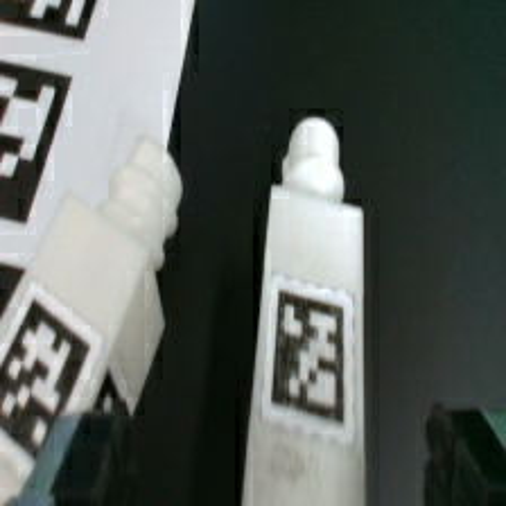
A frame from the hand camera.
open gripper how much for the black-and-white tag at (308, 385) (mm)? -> roughly 24mm
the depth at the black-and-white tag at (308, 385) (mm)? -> roughly 97mm
